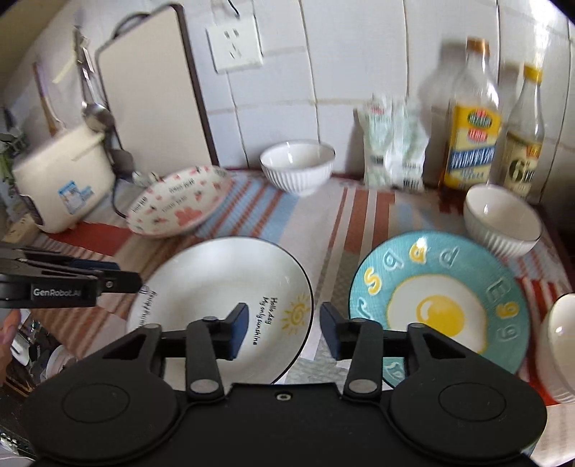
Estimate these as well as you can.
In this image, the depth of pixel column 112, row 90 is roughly 43.5 centimetres.
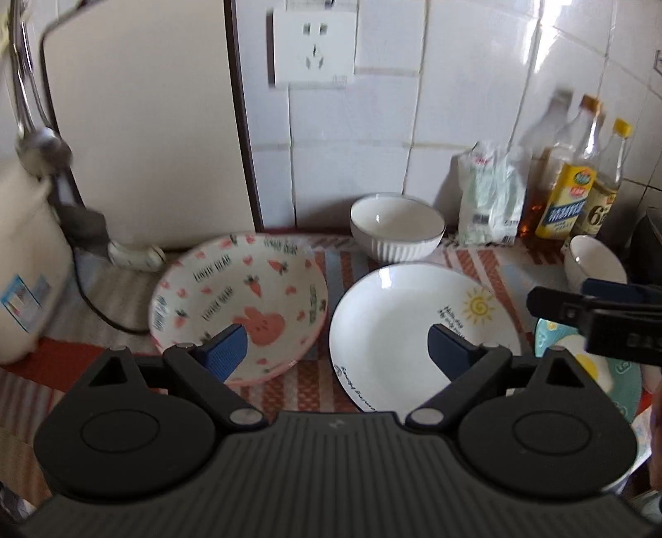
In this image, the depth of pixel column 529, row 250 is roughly 42.6 centimetres.
